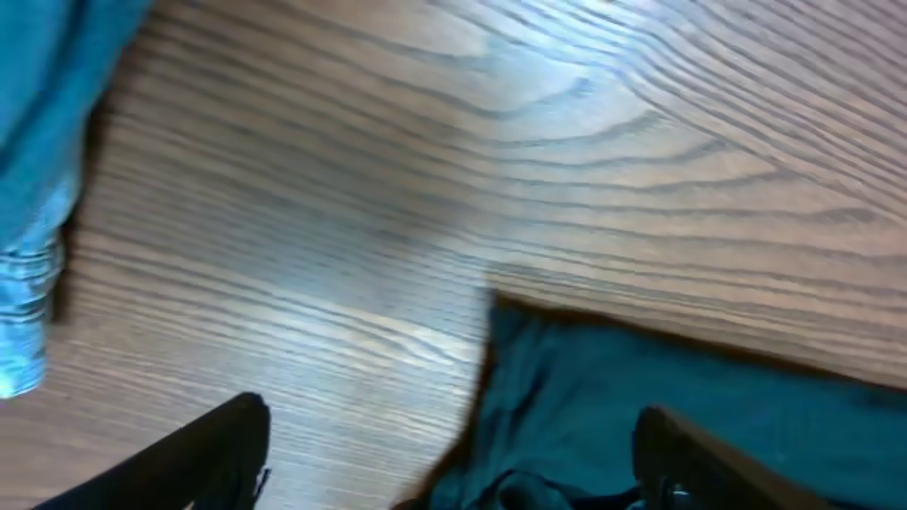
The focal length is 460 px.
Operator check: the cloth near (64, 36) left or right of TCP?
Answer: Left.
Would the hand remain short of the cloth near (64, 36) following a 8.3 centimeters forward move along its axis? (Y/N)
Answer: N.
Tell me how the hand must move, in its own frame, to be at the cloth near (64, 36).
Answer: 9.2 centimeters left, 7.1 centimeters up and 4.8 centimeters forward.
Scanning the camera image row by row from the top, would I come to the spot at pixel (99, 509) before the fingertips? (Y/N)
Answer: N.
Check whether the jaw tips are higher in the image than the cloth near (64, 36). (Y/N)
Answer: N.
